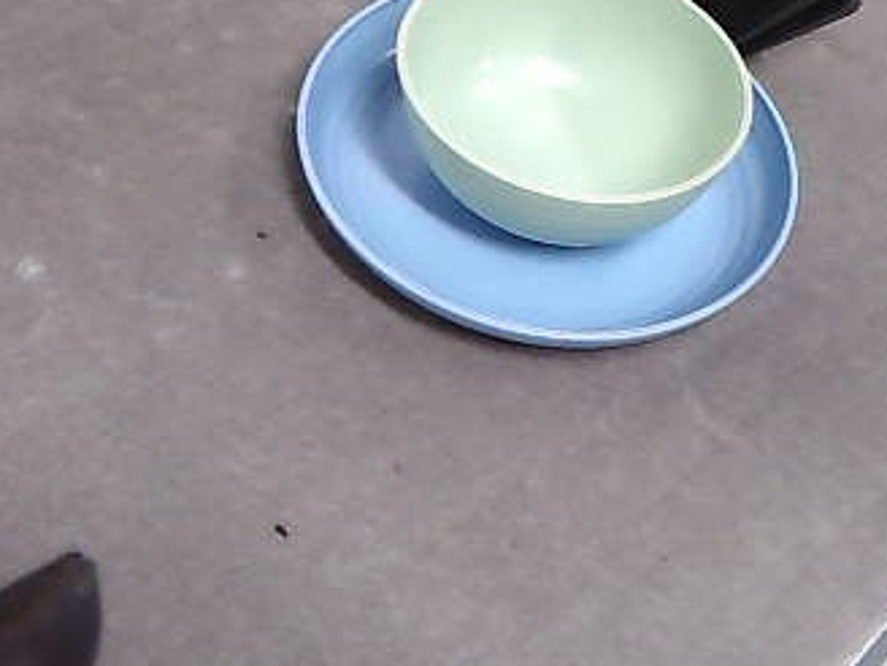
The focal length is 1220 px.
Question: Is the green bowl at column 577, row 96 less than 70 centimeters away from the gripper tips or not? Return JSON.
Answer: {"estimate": true}

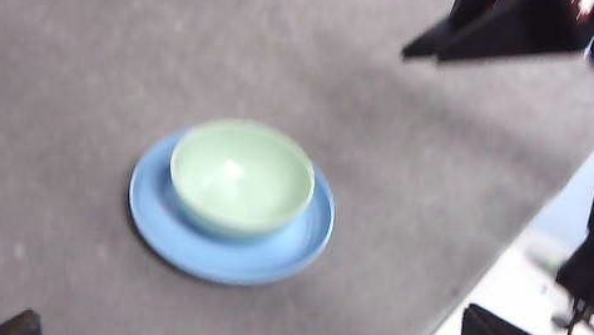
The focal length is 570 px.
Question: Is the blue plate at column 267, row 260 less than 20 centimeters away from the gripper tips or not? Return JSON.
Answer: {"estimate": false}

